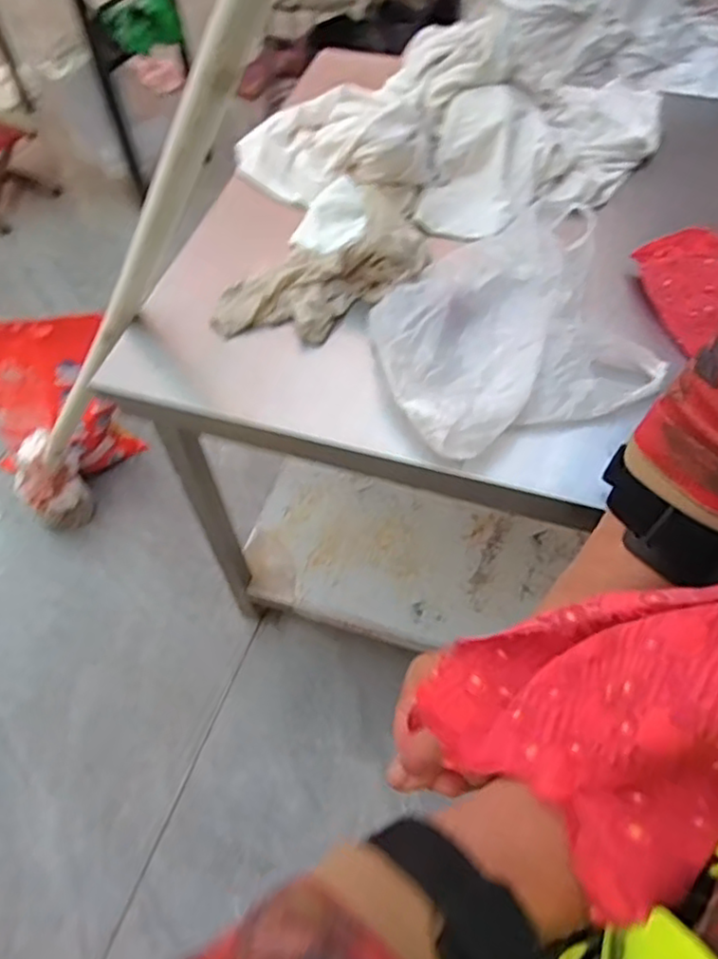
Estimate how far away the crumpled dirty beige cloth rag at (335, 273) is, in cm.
82.0
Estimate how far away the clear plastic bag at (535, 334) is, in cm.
76.3
